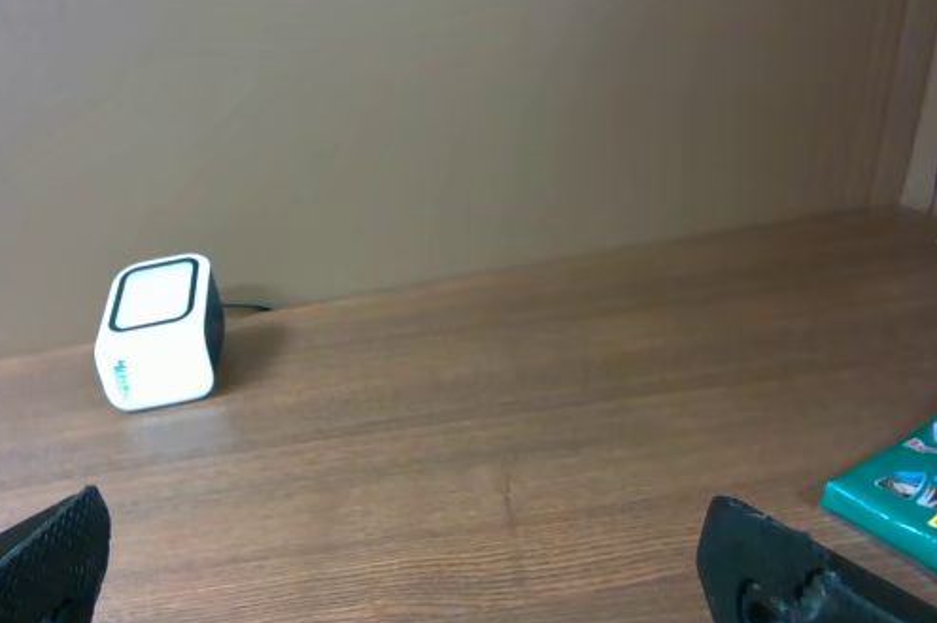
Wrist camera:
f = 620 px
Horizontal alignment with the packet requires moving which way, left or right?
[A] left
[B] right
B

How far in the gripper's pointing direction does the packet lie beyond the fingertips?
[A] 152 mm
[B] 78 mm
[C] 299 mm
A

